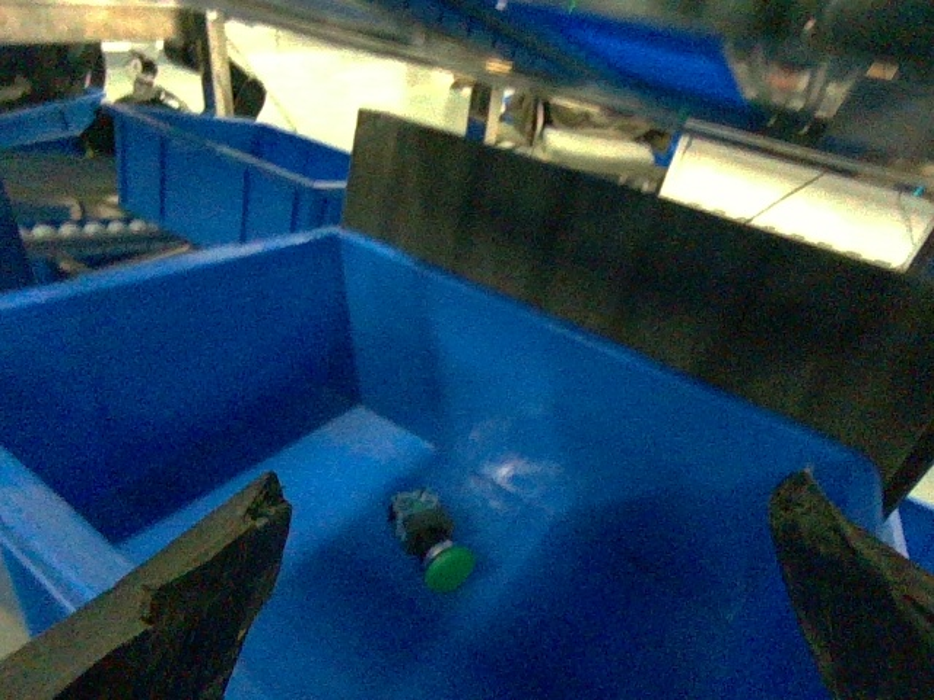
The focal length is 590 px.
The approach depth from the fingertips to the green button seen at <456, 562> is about 21 centimeters.
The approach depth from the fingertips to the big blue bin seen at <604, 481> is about 28 centimeters.
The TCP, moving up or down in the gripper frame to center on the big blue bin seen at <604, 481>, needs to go 25 centimeters down.
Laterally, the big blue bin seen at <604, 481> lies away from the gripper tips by 9 centimeters to the right.
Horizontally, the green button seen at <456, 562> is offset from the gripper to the left.
